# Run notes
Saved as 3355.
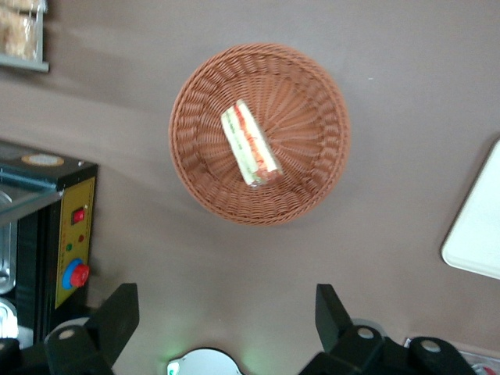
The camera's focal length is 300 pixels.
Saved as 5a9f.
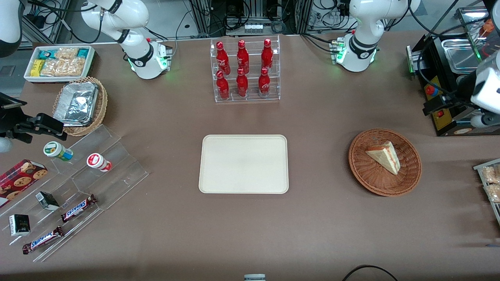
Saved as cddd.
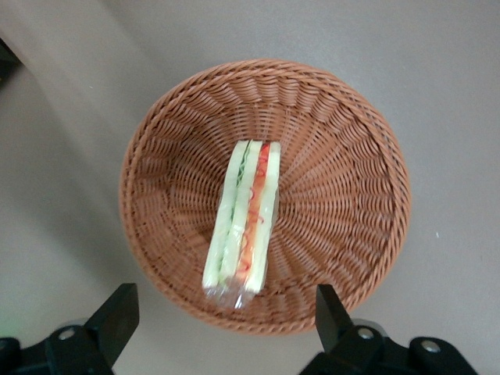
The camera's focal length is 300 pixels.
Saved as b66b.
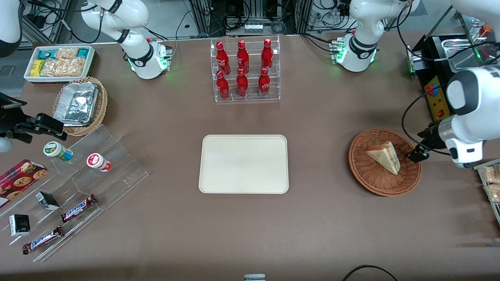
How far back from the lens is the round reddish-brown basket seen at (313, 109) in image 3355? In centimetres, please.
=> Approx. 51.2 centimeters
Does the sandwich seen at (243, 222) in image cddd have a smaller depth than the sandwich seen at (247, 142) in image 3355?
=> Yes
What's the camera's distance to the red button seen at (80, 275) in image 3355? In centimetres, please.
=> Approx. 55.9 centimeters
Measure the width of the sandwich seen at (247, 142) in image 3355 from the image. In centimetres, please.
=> Approx. 5.3 centimeters
